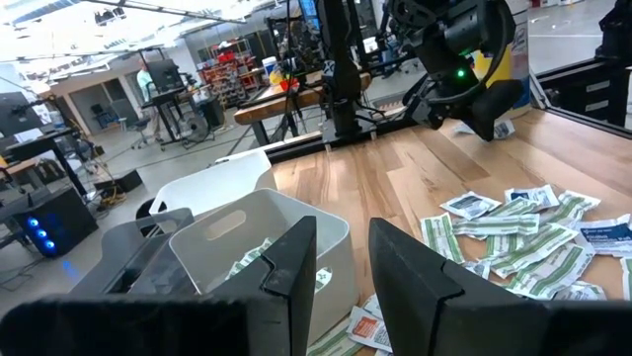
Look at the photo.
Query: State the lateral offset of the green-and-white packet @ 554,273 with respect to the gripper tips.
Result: 183 millimetres right
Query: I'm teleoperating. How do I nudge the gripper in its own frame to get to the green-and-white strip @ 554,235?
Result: 208 millimetres right / 92 millimetres down / 163 millimetres forward
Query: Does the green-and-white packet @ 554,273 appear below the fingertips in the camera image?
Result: Yes
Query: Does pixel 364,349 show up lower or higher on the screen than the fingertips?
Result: Lower
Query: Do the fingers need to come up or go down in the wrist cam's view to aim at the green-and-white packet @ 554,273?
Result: Down
